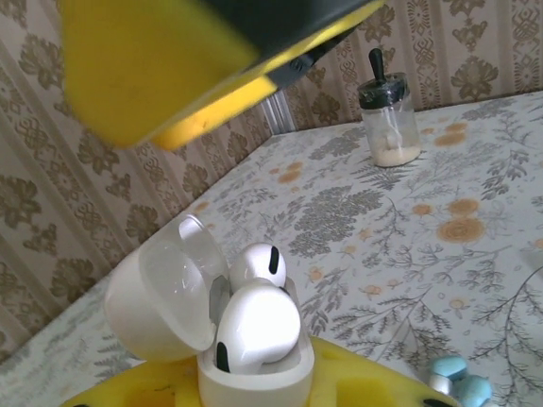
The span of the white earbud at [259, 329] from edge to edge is 13mm.
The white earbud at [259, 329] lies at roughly 63mm from the camera.
